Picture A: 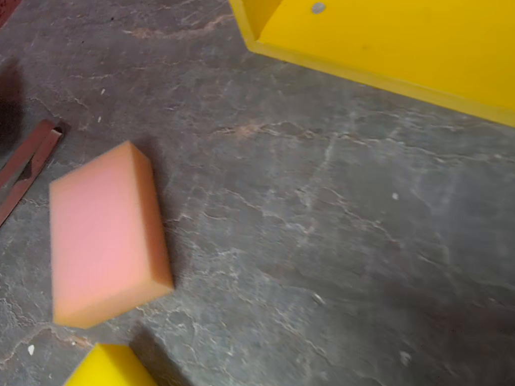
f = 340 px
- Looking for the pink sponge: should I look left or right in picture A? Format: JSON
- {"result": "left"}
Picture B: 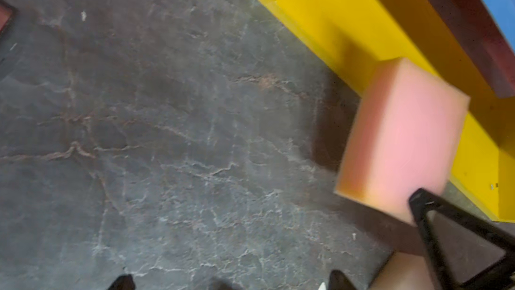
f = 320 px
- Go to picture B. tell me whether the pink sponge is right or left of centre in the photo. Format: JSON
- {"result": "right"}
